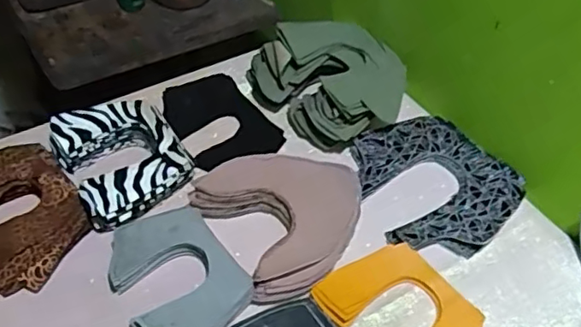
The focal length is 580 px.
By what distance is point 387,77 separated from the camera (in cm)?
78.5

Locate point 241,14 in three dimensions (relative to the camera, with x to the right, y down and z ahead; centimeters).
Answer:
(-8.2, -24.5, 96.1)

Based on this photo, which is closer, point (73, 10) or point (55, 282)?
point (55, 282)

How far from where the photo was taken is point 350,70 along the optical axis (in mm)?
774

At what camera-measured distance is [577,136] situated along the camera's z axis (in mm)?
748

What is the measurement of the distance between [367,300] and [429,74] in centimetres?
30.4

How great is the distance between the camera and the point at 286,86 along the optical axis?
77.6 cm

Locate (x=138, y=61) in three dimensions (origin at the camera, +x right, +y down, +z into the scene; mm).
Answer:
(-231, -155, 875)

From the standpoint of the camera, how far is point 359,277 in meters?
0.632

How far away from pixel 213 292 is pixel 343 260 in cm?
15.0

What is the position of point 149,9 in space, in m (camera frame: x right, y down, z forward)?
(-0.226, -0.245, 0.921)

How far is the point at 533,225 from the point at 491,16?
0.806 ft

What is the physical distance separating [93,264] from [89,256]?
0.010 m

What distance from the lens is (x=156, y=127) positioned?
0.706 m

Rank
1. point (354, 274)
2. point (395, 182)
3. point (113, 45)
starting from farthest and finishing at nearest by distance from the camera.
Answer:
point (113, 45)
point (395, 182)
point (354, 274)

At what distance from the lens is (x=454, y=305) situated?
2.031 ft

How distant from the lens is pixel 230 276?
0.599 m

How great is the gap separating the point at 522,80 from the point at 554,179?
0.159 metres

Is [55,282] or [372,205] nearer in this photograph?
[55,282]

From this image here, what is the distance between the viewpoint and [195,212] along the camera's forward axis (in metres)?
0.654

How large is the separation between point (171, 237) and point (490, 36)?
1.406 ft

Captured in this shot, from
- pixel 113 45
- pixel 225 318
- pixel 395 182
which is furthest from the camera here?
pixel 113 45
